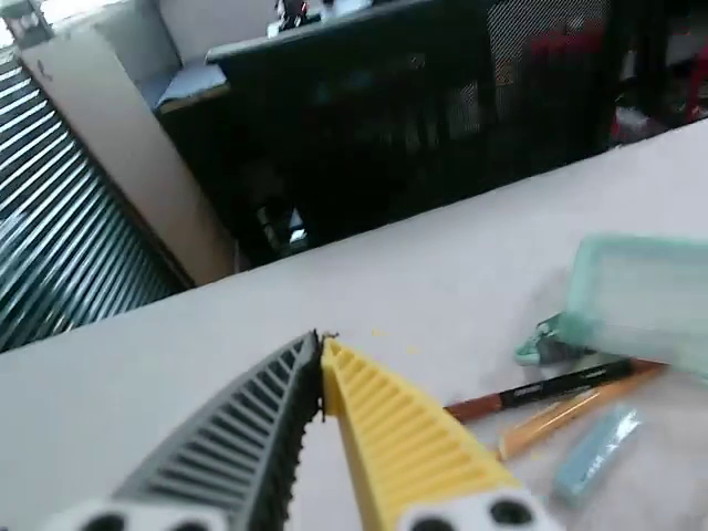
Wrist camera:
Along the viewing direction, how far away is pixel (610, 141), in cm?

Depth: 67.8 centimetres.

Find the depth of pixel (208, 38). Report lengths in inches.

71.6 inches, roughly.

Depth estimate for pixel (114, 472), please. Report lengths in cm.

Around 36.5 centimetres.

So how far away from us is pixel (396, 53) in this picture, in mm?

I'd say 500 millimetres.

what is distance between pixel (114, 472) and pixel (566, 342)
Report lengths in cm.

The distance is about 32.5 centimetres.

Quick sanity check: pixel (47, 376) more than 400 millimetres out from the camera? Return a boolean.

true

